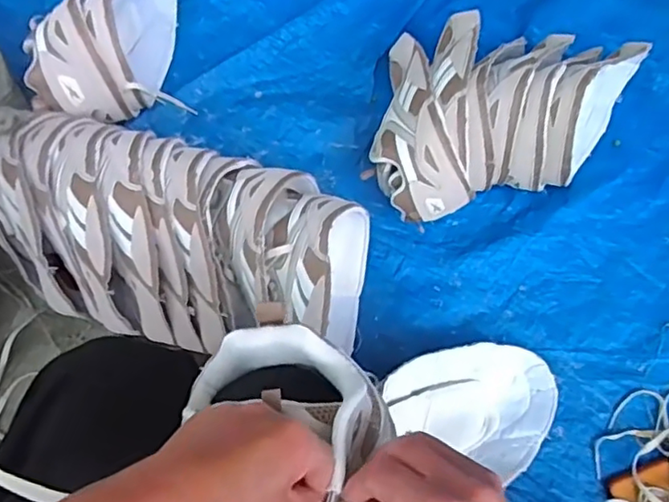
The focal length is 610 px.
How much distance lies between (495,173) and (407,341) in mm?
226

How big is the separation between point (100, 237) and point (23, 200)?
0.300 ft

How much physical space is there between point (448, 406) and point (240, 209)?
315 mm

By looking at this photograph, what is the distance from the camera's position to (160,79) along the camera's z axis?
87.7 cm

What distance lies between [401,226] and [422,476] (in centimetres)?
52.7

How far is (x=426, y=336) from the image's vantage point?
72.8cm

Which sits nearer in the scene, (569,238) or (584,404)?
(584,404)

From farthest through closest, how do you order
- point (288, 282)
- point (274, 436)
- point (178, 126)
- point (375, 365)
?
point (178, 126)
point (375, 365)
point (288, 282)
point (274, 436)

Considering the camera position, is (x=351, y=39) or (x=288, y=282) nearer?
(x=288, y=282)

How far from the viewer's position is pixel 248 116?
33.82 inches

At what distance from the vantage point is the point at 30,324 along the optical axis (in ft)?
2.420

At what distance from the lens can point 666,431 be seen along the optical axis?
665 mm

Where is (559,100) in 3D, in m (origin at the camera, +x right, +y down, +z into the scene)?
(0.251, -0.168, 0.674)

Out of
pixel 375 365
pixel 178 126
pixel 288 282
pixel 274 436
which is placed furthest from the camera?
pixel 178 126

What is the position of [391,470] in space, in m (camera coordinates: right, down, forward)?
(0.027, 0.104, 0.284)

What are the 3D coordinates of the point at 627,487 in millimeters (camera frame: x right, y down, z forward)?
(320, 258, 645)

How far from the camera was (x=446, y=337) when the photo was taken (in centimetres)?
72.9

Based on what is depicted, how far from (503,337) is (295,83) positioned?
46.1cm

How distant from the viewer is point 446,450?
304 mm

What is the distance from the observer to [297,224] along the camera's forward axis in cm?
65.3

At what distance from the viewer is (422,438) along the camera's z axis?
12.23 inches
